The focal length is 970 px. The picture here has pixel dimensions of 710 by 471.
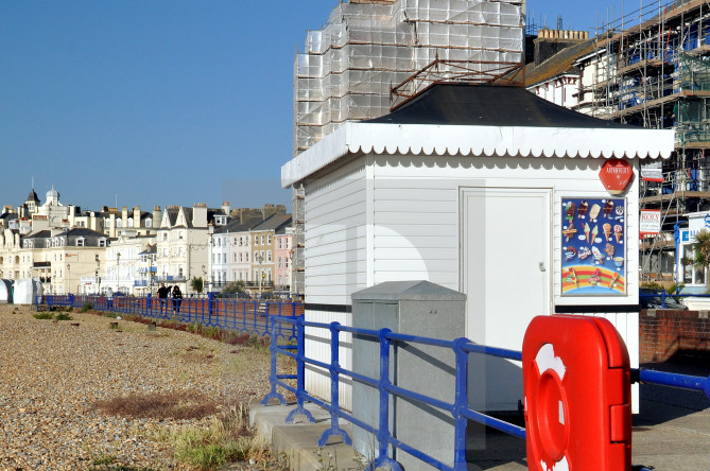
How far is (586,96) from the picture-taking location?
193ft

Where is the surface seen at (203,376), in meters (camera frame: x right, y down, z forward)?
(-2.96, 2.74, 18.79)

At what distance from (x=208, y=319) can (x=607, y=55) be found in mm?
30955

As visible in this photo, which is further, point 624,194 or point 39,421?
point 39,421

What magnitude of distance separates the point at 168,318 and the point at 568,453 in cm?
3840

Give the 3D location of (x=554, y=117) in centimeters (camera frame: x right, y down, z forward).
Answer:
(202, -120, 994)

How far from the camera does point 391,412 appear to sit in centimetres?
641

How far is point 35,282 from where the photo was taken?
75775mm

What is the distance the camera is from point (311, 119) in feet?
123

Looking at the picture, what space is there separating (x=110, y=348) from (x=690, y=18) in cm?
3505

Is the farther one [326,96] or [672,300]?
[326,96]

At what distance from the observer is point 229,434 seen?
34.3 feet

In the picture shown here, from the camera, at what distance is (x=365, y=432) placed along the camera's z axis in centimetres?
716

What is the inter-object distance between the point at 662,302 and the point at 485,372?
19383 millimetres

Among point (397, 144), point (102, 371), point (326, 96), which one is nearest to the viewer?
point (397, 144)

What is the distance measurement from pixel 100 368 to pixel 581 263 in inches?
535

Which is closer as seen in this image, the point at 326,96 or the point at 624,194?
the point at 624,194

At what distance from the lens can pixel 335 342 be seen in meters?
7.81

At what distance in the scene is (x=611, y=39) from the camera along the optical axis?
54445 mm

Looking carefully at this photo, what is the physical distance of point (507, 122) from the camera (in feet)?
31.2

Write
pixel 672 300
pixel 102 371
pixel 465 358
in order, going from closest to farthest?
1. pixel 465 358
2. pixel 102 371
3. pixel 672 300

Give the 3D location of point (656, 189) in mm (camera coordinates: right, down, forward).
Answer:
(15709, -2389, 50839)

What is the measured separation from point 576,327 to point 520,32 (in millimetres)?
26535
